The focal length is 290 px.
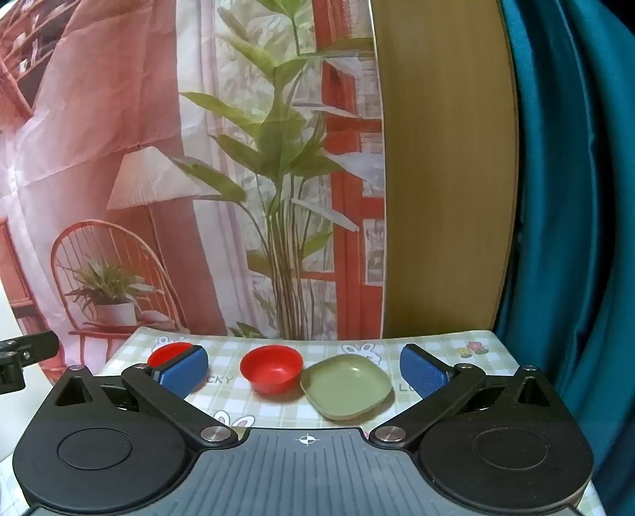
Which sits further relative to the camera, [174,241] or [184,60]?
[174,241]

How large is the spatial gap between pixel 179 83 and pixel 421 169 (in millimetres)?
527

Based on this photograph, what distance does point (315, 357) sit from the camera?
644 mm

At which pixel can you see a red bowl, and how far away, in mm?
[271,369], 587 mm

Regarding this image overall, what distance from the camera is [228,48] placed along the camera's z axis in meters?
0.444

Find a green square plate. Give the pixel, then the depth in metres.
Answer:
[346,386], 0.539 metres

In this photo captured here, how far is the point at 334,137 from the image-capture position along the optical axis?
0.529 metres

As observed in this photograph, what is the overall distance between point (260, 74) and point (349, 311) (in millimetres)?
553

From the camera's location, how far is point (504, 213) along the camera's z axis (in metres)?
0.558

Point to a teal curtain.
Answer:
[564, 198]

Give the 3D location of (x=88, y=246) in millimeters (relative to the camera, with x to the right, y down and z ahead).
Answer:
(-567, -82, 629)

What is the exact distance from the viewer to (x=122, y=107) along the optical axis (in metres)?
0.479

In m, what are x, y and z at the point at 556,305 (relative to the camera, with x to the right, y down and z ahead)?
(0.539, 0.058, 0.466)

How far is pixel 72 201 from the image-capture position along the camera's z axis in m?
0.565

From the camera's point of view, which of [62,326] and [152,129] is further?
[62,326]

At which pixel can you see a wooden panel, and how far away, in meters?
(445, 178), 0.553 meters

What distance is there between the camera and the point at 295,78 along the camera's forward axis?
477mm

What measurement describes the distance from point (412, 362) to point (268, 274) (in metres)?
0.577

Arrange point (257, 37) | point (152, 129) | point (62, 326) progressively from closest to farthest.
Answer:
point (257, 37), point (152, 129), point (62, 326)

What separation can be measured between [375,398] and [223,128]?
0.587 m

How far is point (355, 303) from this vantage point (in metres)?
0.683
